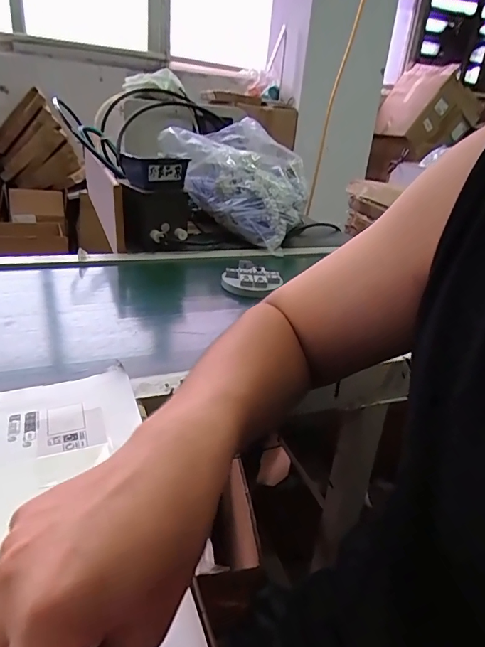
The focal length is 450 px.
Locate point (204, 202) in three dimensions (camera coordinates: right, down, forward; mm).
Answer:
(-86, -273, 1020)

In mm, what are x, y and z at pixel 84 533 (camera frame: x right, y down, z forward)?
(-62, 82, 176)

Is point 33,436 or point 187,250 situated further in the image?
point 187,250

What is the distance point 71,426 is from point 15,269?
1.596 ft

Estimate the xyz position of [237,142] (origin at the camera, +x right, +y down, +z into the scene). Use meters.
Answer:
(-0.012, -0.469, 1.165)

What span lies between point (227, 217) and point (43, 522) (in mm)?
856

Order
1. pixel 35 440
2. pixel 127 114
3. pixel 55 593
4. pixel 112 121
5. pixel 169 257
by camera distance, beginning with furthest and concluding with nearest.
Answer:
pixel 112 121
pixel 127 114
pixel 169 257
pixel 35 440
pixel 55 593

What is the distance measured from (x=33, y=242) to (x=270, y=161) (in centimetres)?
157.5

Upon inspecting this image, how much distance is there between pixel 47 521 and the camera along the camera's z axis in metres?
0.189

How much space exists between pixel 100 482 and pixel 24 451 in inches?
8.27

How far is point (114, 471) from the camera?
0.681 feet

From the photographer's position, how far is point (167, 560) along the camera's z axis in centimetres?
18.4

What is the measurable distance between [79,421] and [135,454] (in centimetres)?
21.7

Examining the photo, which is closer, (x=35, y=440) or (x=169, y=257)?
(x=35, y=440)

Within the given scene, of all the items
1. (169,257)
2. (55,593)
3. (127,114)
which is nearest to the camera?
(55,593)

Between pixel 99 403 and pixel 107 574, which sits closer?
pixel 107 574

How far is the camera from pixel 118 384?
1.476ft

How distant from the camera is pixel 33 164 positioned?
2.421m

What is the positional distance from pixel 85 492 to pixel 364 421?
0.504 meters

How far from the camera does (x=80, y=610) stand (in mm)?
160

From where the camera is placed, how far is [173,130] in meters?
1.067

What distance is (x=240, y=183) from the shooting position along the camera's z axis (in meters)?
0.989

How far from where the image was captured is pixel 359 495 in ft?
2.075
